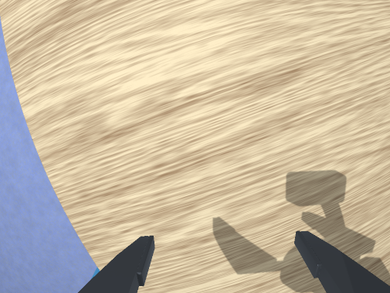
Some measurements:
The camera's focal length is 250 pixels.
Prompt: Looking at this photo, what's the depth of the spot at x=261, y=232 (millimetres)?
Response: 197 mm

Prompt: Could you tell me how far apart the spot at x=184, y=89 and the spot at x=246, y=242 really are (millimetres)?
Response: 133 mm

Prompt: Tell me if the spot at x=196, y=285 is beyond 320 mm from the camera. Write 1 for yes and 0 for no.
Response: 0

